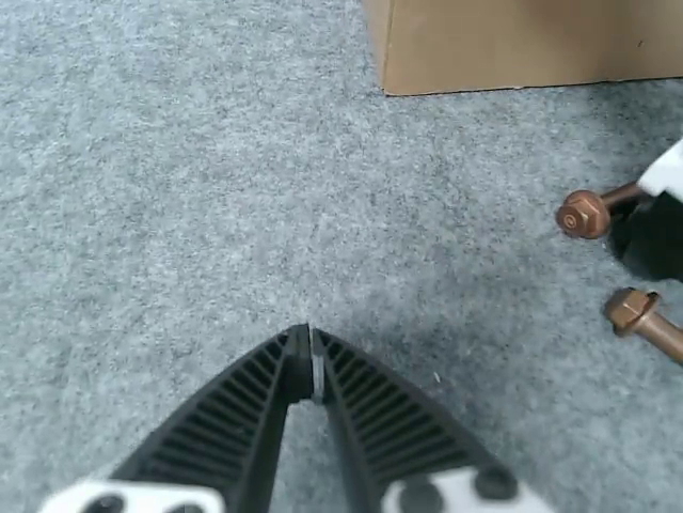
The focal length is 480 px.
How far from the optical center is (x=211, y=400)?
3.73 inches

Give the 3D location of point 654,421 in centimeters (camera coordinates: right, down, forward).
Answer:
(11.0, 5.7, 16.8)

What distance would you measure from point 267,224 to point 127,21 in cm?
15.0

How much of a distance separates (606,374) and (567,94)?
0.139m

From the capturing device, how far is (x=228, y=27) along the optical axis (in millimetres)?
257

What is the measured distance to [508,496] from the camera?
72mm

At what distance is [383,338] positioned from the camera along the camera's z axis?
0.180 metres

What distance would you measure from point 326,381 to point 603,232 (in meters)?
0.137

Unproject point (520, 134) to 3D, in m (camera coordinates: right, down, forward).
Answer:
(0.084, -0.058, 0.227)

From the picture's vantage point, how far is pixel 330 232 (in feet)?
0.658

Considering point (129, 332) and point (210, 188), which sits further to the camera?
point (210, 188)

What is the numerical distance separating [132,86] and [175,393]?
0.503 ft

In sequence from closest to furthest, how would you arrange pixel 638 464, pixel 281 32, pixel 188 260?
1. pixel 638 464
2. pixel 188 260
3. pixel 281 32

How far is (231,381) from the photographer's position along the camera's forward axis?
0.332ft

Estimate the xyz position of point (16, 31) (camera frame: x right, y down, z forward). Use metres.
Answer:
(-0.172, -0.120, 0.255)

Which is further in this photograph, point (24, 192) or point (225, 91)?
point (225, 91)

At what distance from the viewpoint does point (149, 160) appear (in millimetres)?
215

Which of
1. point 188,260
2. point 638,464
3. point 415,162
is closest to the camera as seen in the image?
point 638,464

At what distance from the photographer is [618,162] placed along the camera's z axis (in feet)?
0.719

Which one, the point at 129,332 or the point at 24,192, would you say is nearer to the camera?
the point at 129,332

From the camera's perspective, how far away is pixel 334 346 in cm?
11.9

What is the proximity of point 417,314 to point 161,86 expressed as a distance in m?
0.166

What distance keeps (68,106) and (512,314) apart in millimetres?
221
